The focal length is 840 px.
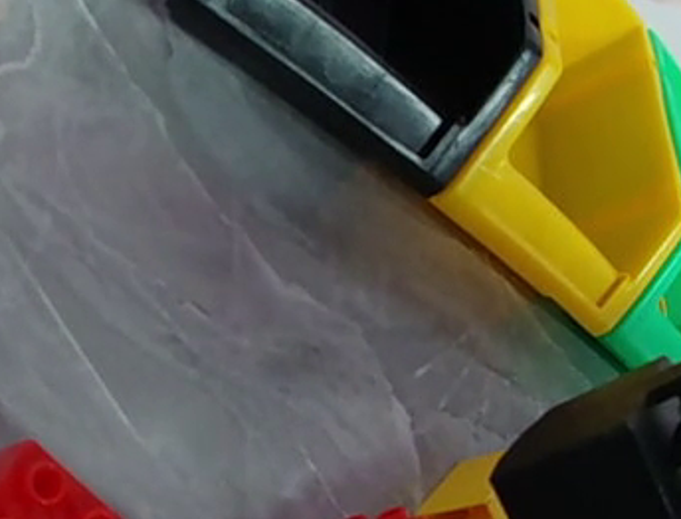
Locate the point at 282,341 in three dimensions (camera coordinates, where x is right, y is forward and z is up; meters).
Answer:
(-0.018, 0.261, -0.026)

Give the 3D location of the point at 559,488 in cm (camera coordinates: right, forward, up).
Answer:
(4.0, 14.4, -4.1)

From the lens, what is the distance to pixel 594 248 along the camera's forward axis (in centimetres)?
34.6

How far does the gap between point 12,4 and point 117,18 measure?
1.54 inches

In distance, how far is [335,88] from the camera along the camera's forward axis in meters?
0.27

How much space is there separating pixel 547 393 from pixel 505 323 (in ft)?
0.13

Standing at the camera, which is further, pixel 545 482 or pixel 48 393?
pixel 48 393

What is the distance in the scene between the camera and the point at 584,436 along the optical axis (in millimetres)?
143

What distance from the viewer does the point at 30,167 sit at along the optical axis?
215 mm

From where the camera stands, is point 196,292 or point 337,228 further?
point 337,228

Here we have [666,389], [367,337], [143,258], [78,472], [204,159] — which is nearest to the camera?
[666,389]

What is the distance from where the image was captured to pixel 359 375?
281 mm

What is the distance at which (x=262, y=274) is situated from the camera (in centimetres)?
26.5

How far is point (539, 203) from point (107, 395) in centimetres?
18.7

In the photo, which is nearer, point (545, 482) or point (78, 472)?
point (545, 482)

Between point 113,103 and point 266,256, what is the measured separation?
2.72 inches

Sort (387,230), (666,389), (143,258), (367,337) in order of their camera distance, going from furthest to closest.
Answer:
1. (387,230)
2. (367,337)
3. (143,258)
4. (666,389)

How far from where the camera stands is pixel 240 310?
0.25 m

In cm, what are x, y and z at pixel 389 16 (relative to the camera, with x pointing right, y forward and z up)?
(2.3, 37.2, 11.1)

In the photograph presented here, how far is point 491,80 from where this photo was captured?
0.961 feet

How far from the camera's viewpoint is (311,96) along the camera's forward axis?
27.1 cm

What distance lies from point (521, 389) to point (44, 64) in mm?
235

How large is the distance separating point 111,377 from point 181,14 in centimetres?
11.1
